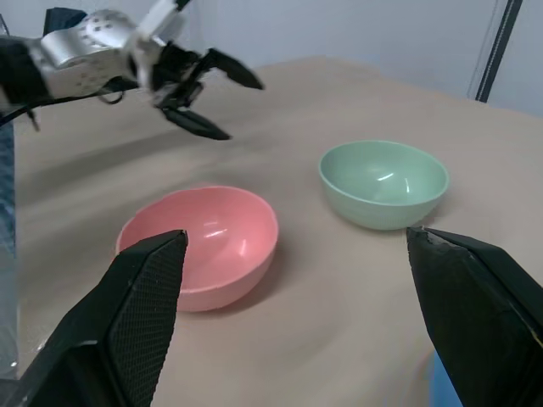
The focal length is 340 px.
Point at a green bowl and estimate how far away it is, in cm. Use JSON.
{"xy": [383, 186], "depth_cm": 39.6}
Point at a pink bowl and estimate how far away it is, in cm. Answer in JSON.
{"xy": [229, 222], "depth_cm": 33.8}
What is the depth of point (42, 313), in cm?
27.8
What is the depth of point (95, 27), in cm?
33.5
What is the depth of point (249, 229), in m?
0.328
